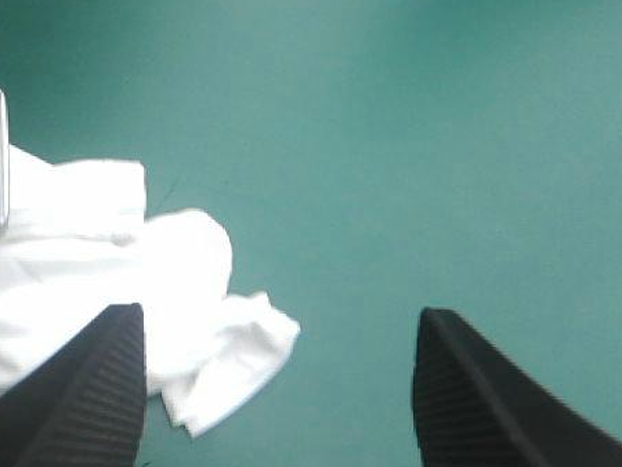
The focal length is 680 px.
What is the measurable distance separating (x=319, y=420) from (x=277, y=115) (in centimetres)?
21.0

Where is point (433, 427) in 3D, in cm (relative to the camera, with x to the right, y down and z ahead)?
(1.9, 3.1, 11.4)

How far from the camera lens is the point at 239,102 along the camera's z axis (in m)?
0.485

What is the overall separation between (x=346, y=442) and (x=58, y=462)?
368mm

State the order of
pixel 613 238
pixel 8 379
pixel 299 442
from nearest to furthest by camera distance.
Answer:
pixel 8 379
pixel 299 442
pixel 613 238

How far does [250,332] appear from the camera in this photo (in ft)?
1.394

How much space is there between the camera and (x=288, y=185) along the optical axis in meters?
0.475

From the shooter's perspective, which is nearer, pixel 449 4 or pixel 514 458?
pixel 514 458

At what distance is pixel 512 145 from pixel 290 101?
0.574ft

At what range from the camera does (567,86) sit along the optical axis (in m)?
0.563

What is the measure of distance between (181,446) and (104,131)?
20.8 cm

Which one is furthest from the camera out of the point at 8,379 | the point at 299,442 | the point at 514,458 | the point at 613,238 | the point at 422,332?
the point at 613,238

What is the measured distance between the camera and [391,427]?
441 millimetres

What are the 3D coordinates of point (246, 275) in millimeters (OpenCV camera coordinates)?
(-42, 27, 447)

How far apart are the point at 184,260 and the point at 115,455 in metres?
0.312

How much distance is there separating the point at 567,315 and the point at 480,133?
0.478 ft

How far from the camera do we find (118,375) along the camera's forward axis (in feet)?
0.339

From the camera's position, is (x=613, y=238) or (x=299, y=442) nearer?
(x=299, y=442)

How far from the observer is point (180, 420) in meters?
0.405

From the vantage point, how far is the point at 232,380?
1.380 ft

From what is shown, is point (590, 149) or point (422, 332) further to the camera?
point (590, 149)

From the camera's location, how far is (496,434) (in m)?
0.088

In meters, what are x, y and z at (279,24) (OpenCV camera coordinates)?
(-0.024, -0.162, 0.515)
